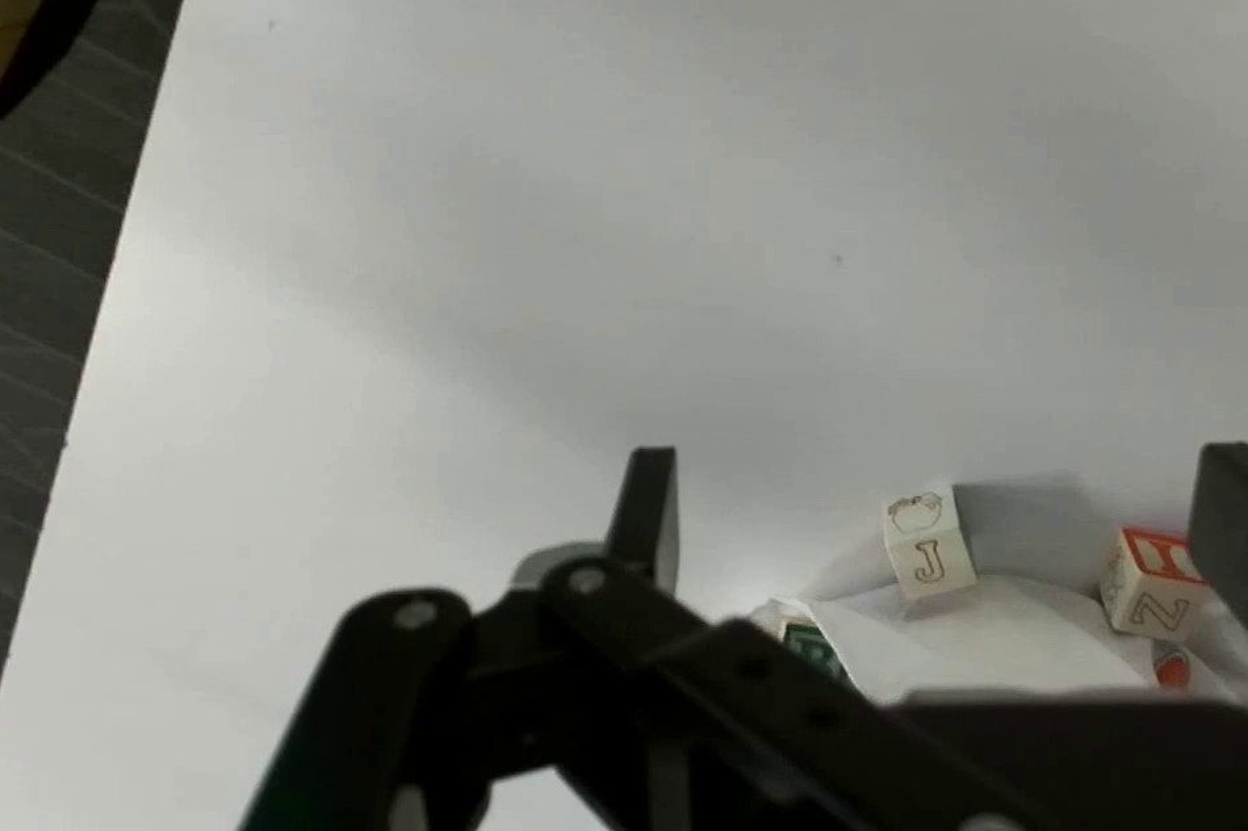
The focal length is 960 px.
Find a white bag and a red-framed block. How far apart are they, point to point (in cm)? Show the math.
White bag: at (981, 636), depth ~ 37.6 cm
Red-framed block: at (1152, 586), depth ~ 37.1 cm
Gap in the image plane ~ 6.8 cm
Depth gap = 37.6 - 37.1 = 0.5 cm
Total distance = sqrt(gap in the image plane**2 + depth gap**2) = sqrt(6.8**2 + 0.5**2) = 6.8 cm
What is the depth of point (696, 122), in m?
0.345
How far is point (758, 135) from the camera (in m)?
0.345
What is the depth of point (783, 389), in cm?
38.2
